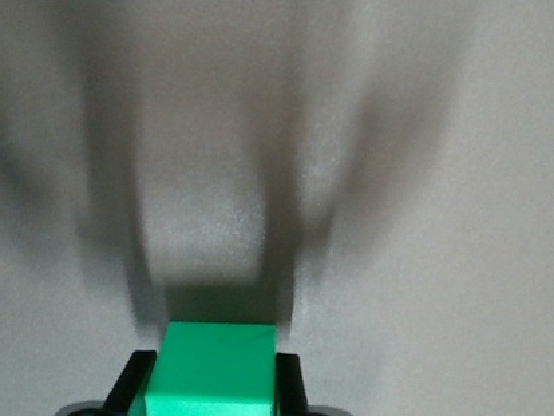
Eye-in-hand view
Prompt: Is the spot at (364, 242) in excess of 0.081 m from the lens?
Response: yes

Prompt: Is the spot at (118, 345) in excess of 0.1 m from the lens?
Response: yes

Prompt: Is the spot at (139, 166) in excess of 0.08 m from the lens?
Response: yes

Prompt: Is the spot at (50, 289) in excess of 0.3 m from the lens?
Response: no

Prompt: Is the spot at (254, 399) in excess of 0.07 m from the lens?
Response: yes

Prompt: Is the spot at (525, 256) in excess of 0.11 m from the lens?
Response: yes

